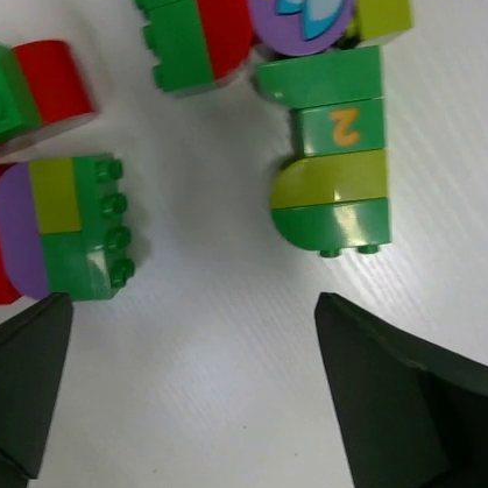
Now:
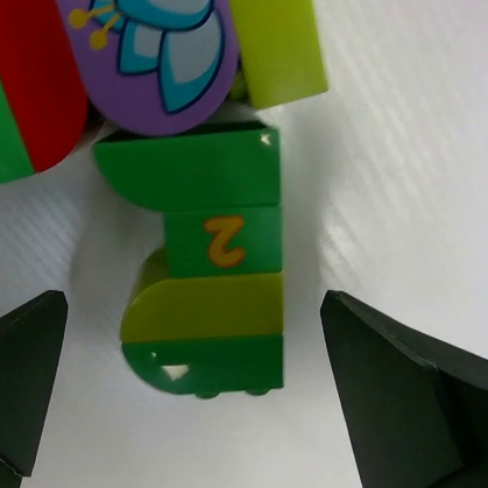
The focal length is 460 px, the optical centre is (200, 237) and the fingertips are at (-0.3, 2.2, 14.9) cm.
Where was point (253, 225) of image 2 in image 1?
[365, 114]
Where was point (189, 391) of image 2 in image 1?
[318, 248]
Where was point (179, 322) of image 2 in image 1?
[312, 190]
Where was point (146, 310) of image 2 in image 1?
[288, 182]
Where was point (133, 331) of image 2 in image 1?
[278, 199]
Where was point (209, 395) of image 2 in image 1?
[332, 253]
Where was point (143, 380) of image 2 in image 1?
[286, 239]
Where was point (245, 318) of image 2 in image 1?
[360, 185]
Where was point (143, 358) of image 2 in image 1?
[286, 220]
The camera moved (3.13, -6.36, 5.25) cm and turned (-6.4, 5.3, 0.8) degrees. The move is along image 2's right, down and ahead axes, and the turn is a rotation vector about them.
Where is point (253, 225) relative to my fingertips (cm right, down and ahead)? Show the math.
Same point in image 1: (365, 114)
Lens distortion: small
Corrected for the turn = (365, 114) rotated by (6.4, -5.3, -0.8) degrees = (321, 59)
Disparity in y = 59 - 225 = -166 px
Pixels from centre = 59 - 237 = -178 px
Depth = (focal length * move down - pixels from centre * move ahead) / disparity = (460 * (-6.36) - (-178) * 5.25) / (-166) = (-2925.6 - (-934.5)) / (-166) = -1991.1 / (-166) = 12.0 cm
Right of the camera = (x - centre x) * depth / focal length = (253 - 200) * 12.0 / 460 = 1.4 cm
Down from the camera = (y - centre y) * depth / focal length = (225 - 237) * 12.0 / 460 = -0.3 cm
From the fingertips = (right, down, depth) - fingertips = (1.4, -0.3, 12.0) - (-0.3, 2.2, 14.9) = (1.7, -2.5, -2.9) cm
If I closed now, would that point be between the fingertips? no
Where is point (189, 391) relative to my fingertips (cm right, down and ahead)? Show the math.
Same point in image 1: (318, 248)
Lens distortion: small
Corrected for the turn = (318, 248) rotated by (6.4, -5.3, -0.8) degrees = (274, 195)
Disparity in y = 195 - 391 = -196 px
Pixels from centre = 195 - 237 = -42 px
Depth = (focal length * move down - pixels from centre * move ahead) / disparity = (460 * (-6.36) - (-42) * 5.25) / (-196) = (-2925.6 - (-220.5)) / (-196) = -2705.1 / (-196) = 13.8 cm
Right of the camera = (x - centre x) * depth / focal length = (189 - 200) * 13.8 / 460 = -0.3 cm
Down from the camera = (y - centre y) * depth / focal length = (391 - 237) * 13.8 / 460 = 4.6 cm
From the fingertips = (right, down, depth) - fingertips = (-0.3, 4.6, 13.8) - (-0.3, 2.2, 14.9) = (0.0, 2.4, -1.1) cm
If I closed now, would that point be between the fingertips? maybe
